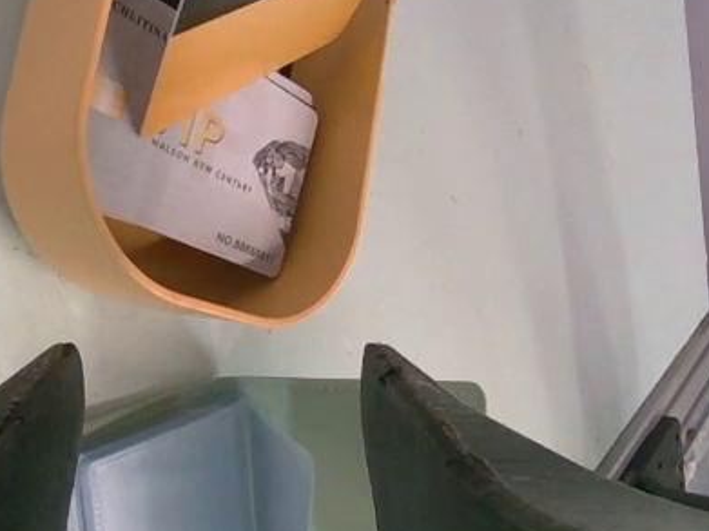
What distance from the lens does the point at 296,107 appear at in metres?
0.237

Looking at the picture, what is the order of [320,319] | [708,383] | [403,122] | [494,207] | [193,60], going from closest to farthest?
[193,60] < [320,319] < [403,122] < [494,207] < [708,383]

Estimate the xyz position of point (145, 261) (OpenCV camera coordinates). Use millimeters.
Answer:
(-57, -1, 205)

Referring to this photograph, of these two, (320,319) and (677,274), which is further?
(677,274)

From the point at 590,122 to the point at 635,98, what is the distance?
83 millimetres

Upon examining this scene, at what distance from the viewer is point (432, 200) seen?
0.353m

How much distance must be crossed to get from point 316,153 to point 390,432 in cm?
13.9

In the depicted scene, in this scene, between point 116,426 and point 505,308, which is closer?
point 116,426

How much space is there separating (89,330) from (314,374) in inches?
4.00

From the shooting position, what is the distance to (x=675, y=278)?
24.94 inches

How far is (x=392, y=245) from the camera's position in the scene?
328 millimetres

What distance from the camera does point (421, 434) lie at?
0.104m

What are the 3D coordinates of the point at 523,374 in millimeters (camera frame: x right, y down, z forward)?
(86, 57, 430)

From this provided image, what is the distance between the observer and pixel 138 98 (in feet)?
0.620

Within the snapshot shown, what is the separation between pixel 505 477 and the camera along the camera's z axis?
8.7 cm

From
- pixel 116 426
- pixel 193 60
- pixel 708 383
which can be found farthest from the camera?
pixel 708 383

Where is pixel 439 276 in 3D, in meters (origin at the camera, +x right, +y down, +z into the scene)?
(0.036, 0.005, 0.358)

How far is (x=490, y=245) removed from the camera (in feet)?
1.304

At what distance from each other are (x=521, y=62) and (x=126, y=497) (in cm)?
30.9

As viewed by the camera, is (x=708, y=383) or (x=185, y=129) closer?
(x=185, y=129)

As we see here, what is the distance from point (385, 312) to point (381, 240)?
30mm

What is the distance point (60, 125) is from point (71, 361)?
0.184ft

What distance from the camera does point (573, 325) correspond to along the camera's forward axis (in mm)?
481
